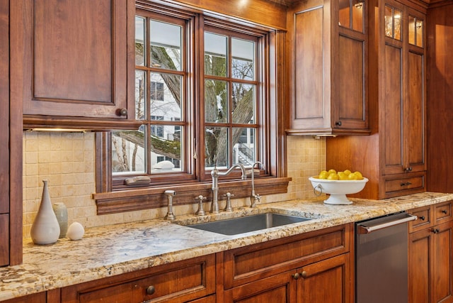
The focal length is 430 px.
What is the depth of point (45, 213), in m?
1.786
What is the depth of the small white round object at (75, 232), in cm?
186.3
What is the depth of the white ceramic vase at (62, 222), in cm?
191.0
